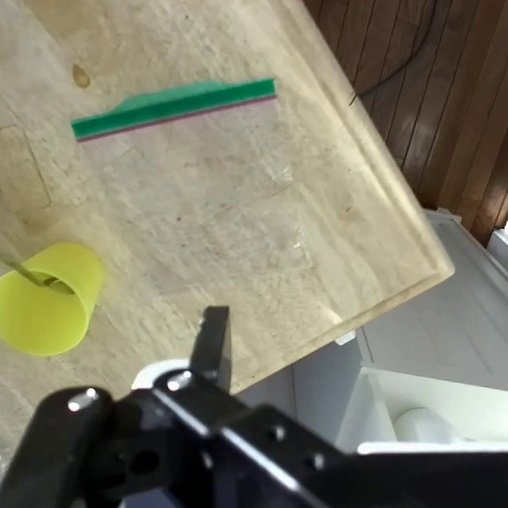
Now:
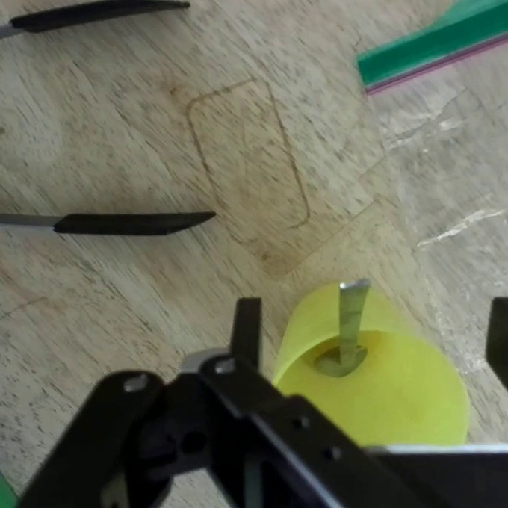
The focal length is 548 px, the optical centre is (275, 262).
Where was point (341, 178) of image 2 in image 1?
[67, 185]
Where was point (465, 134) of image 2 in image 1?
[136, 170]
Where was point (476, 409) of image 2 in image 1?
[153, 321]
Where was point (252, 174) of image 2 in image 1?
[16, 176]
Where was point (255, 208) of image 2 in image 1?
[18, 194]
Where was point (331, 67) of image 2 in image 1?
[58, 124]
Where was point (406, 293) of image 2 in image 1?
[108, 251]
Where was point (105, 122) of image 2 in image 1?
out of view
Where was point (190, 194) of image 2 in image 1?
out of view
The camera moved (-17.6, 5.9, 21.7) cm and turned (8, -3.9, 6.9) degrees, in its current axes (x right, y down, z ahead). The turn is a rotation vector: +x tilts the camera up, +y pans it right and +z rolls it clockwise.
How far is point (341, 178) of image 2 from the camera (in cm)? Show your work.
In image 1: (67, 185)
Lens distortion: small
Corrected for the turn = (67, 185) rotated by (-8, 3.9, -6.9) degrees = (107, 285)
Parallax in x = 107 - 341 = -234 px
Pixels from centre = 107 - 275 = -168 px
Depth = (focal length × move right - pixels from centre × move ahead) / parallax = (548 × (-17.6) - (-168) × 21.7) / (-234) = (-9644.8 - (-3645.6)) / (-234) = -5999.2 / (-234) = 25.6 cm
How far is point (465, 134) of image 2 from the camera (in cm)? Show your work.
In image 1: (136, 170)
Lens distortion: small
Corrected for the turn = (136, 170) rotated by (-8, 3.9, -6.9) degrees = (171, 263)
Parallax in x = 171 - 465 = -294 px
Pixels from centre = 171 - 275 = -104 px
Depth = (focal length × move right - pixels from centre × move ahead) / parallax = (548 × (-17.6) - (-104) × 21.7) / (-294) = (-9644.8 - (-2256.8)) / (-294) = -7388 / (-294) = 25.1 cm
